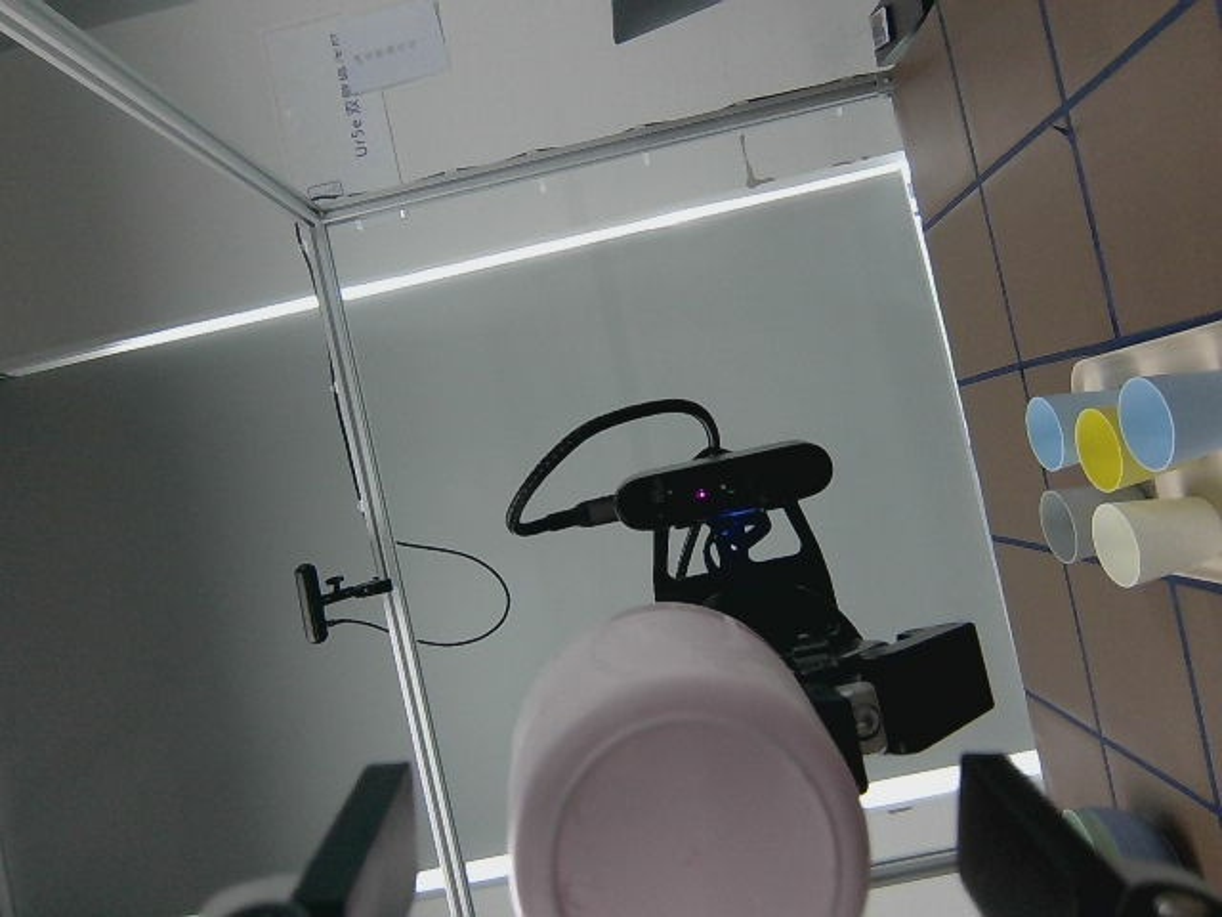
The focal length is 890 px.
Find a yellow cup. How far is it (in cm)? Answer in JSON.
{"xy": [1110, 467], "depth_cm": 79.2}
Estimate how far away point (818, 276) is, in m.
2.45
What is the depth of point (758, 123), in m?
1.38
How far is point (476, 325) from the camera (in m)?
2.52
